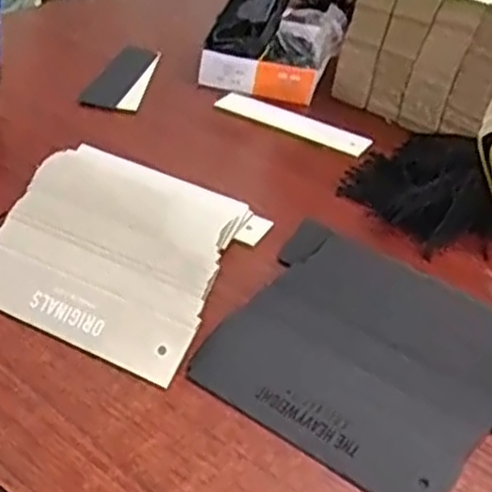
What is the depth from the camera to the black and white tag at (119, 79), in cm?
63.6
